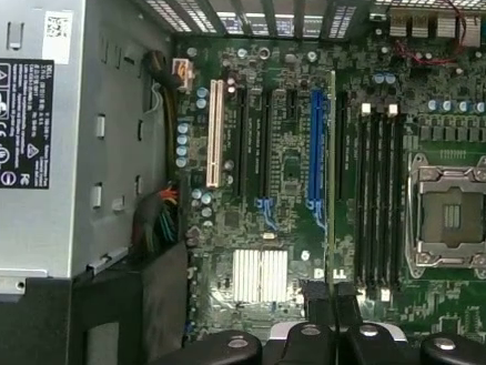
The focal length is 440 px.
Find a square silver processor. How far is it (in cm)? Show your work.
Location: (454, 227)
Edges: (453, 166), (453, 266)
Apparent size = 266 − 166 = 100 px
Actual size ≈ 8.2 cm
Distance from the camera = focal length × actual size ÷ apparent size = 440 × 8.2 ÷ 100 = 36.1 cm
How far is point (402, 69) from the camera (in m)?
0.368
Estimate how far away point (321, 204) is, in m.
0.354
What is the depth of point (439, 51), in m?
0.369
